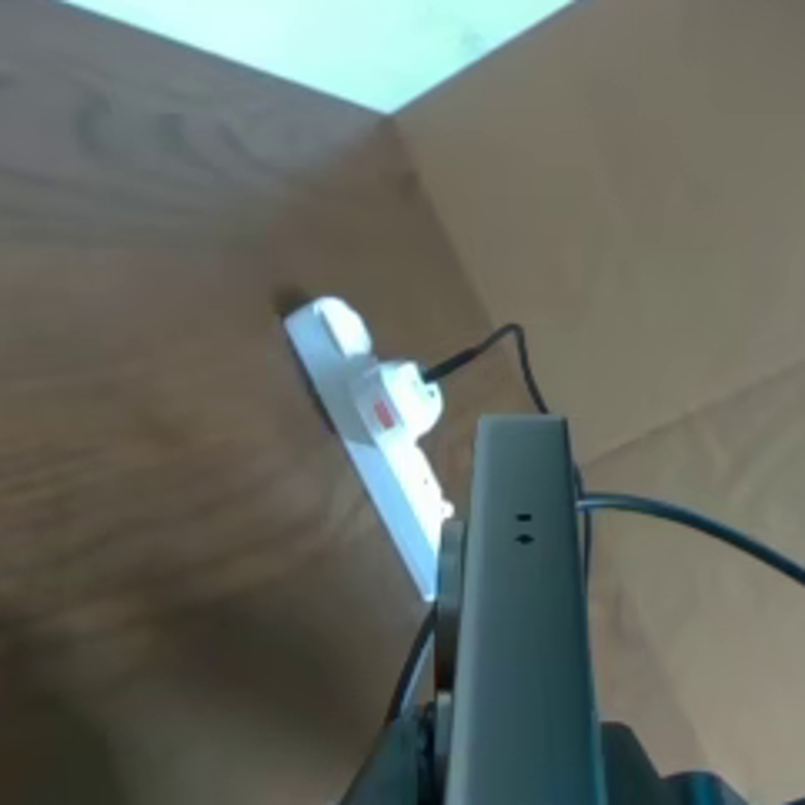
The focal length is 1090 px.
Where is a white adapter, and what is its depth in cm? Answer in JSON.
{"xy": [382, 405], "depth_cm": 68.3}
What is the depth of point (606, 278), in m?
1.09
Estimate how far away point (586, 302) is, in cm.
109.7
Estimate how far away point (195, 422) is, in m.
0.56
